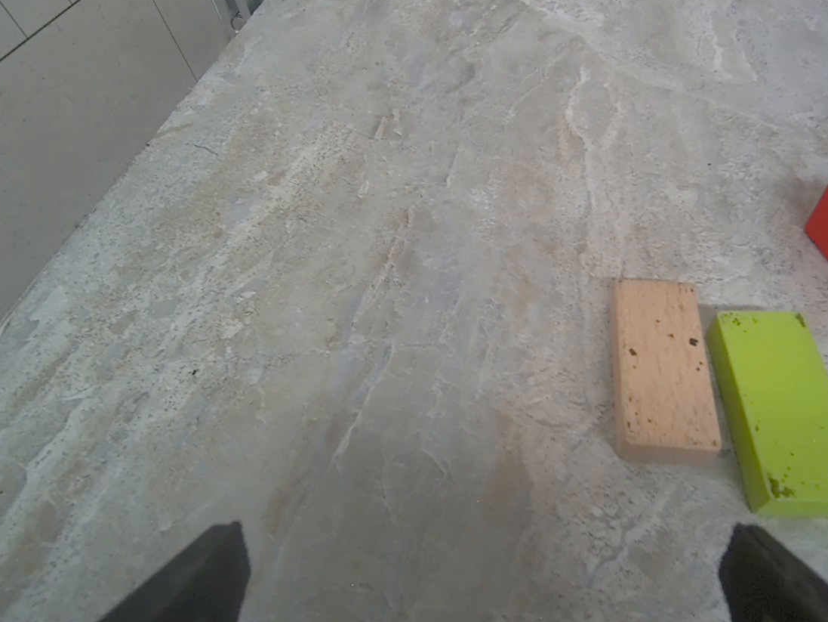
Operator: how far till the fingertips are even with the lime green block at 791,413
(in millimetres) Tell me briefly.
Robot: Approx. 60 millimetres.
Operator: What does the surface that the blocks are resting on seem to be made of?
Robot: It seems to be made of stone or stone-look tile.
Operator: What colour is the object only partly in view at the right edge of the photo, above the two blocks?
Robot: Red
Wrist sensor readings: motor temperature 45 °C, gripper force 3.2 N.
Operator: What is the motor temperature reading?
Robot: 45 °C
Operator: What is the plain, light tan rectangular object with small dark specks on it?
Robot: A wooden block
